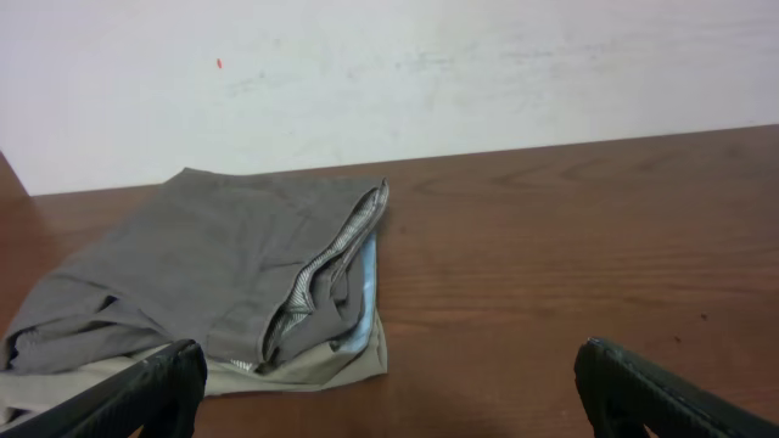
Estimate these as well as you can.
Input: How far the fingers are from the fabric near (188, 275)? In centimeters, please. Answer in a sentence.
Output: The gap is 24.9cm.
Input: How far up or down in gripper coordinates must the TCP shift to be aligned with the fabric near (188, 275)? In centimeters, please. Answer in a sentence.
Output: It's 9.4cm down in the gripper's frame.
